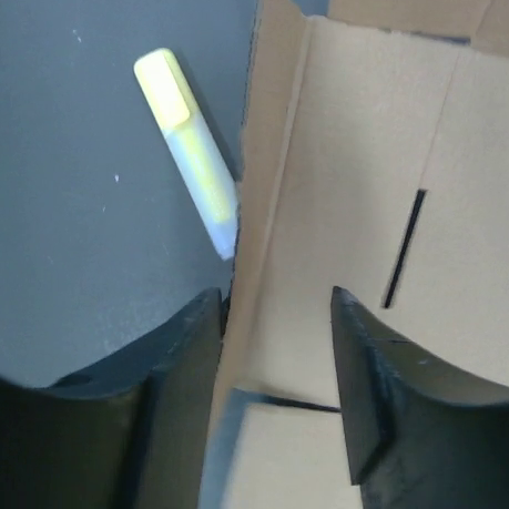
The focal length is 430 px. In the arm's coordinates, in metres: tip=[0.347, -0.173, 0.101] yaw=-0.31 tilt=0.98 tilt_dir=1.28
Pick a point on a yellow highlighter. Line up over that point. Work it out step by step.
Yellow highlighter: at (197, 159)
Where the gripper would land: (279, 296)
Offset right in the image ≈ -0.044 m
Offset up in the image ≈ 0.071 m
Image right, in the arm's axes = (cos(yaw), sin(yaw)) = (cos(-0.31), sin(-0.31)) = (0.952, -0.305)
Image up, in the arm's axes = (-sin(yaw), cos(yaw)) = (0.305, 0.952)
Move = offset right · image right + offset up · image up = -0.044 · (0.952, -0.305) + 0.071 · (0.305, 0.952) = (-0.020, 0.081) m
Target = tip + move = (0.347, -0.173) + (-0.020, 0.081) = (0.327, -0.092) m
Distance to move = √((-0.020)² + 0.081²) = 0.083 m
Already lined up (within 0.02 m)? 0.083 ≥ 0.02, so no
